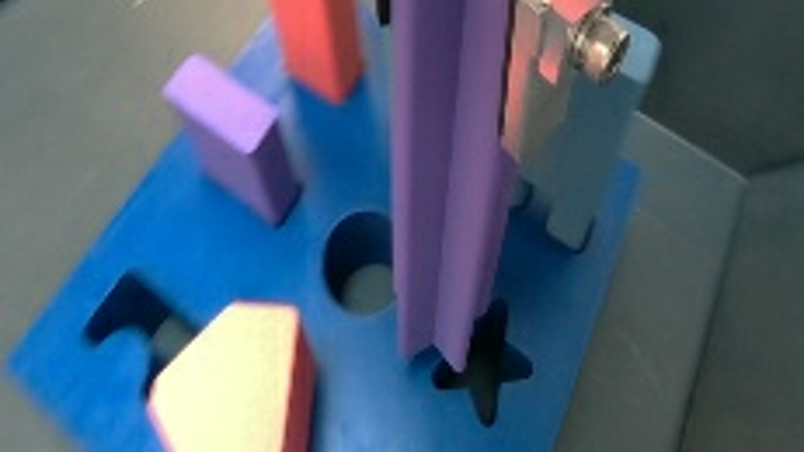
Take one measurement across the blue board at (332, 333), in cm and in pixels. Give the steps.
True size ≈ 23.1 cm
Edges: (114, 220), (552, 448)
Size in the image = √((552 − 114)² + (448 − 220)²) = 494 px
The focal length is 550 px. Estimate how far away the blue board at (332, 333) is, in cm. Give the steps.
Distance from the camera = focal length × true size ÷ size in the image = 550 × 23.1 ÷ 494 = 25.7 cm
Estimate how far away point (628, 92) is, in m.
0.195
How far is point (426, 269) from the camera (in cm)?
18.9
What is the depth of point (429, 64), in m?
0.134
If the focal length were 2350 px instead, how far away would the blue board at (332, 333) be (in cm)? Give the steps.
Distance from the camera = focal length × true size ÷ size in the image = 2350 × 23.1 ÷ 494 = 109.9 cm
